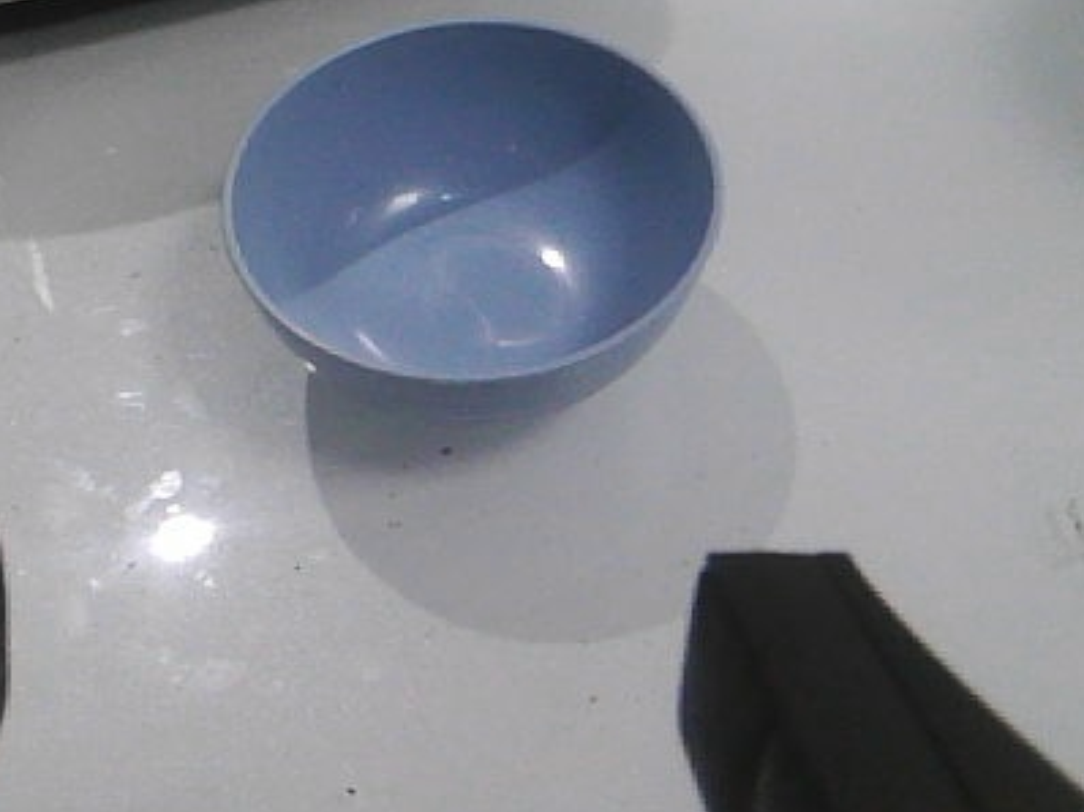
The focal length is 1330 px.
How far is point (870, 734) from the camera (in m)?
0.086
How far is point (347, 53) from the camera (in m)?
0.399
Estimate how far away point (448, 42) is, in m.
0.406
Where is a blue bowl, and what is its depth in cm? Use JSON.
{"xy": [472, 205], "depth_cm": 42.4}
